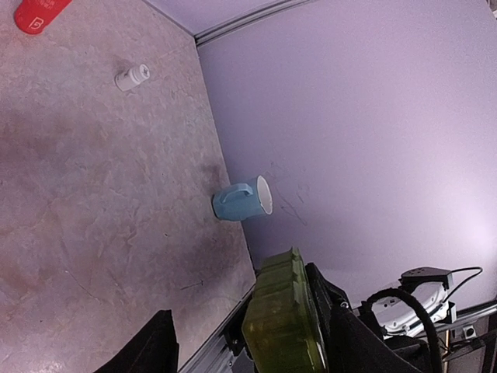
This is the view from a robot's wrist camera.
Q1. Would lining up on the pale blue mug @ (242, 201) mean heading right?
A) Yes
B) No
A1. B

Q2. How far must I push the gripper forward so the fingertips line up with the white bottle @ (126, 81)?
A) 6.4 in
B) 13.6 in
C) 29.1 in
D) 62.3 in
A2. B

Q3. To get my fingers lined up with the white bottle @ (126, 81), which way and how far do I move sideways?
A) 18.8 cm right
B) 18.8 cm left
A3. B

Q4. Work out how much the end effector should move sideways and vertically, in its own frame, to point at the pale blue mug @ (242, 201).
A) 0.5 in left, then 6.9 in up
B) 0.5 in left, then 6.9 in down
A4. B

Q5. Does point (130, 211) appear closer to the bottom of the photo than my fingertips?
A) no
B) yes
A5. A

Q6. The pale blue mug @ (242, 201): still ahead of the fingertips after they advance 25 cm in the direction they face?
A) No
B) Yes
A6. B

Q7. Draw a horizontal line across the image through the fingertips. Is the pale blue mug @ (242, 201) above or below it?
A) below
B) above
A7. B

